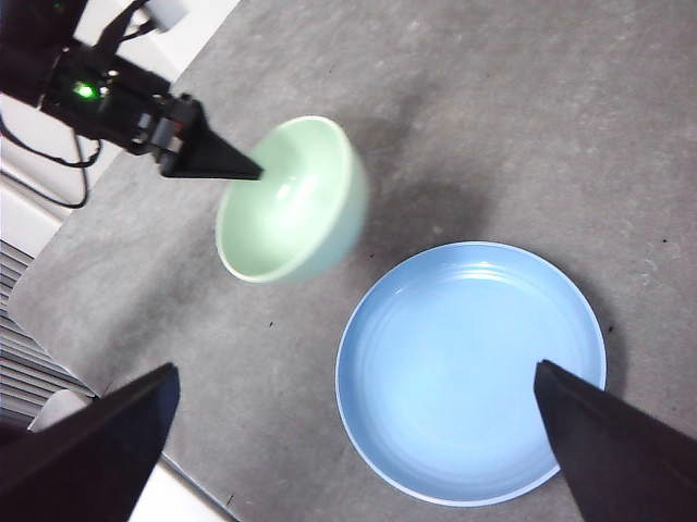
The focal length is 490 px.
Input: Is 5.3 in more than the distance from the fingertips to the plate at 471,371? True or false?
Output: False
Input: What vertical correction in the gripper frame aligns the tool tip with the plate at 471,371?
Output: Down: 5.6 in
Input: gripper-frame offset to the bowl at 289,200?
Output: Left: 2.4 in, down: 1.4 in, forward: 12.5 in
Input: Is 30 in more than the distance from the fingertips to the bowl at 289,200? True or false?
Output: True
